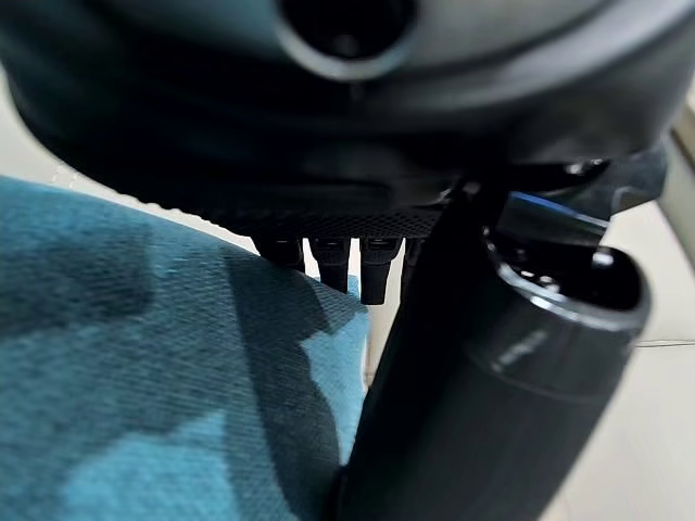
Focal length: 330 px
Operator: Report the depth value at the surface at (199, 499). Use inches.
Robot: 2.7
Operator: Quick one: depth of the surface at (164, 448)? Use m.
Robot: 0.072
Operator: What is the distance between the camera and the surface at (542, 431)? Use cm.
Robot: 5.5
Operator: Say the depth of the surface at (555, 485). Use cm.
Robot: 6.2
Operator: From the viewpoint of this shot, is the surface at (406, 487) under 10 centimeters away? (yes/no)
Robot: yes
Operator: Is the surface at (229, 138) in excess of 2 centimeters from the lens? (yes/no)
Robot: yes
